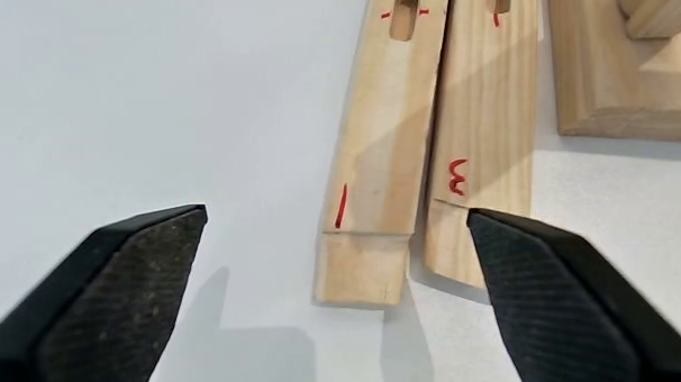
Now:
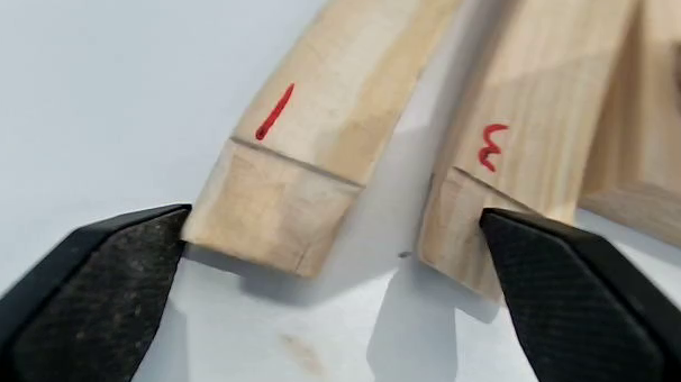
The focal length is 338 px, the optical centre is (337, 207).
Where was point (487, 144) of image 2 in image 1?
moved
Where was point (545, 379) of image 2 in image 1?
on the gripper
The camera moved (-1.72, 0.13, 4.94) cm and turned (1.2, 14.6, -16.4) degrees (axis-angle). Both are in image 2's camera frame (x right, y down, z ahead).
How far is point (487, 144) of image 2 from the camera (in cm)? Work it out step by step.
Same point in image 1: it moved, so can't triangulate
Estimated depth ≈ 10.8 cm
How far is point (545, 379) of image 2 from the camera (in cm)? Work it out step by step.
Same point in image 1: it moves with the camera, so can't triangulate
Estimated depth ≈ 7.1 cm
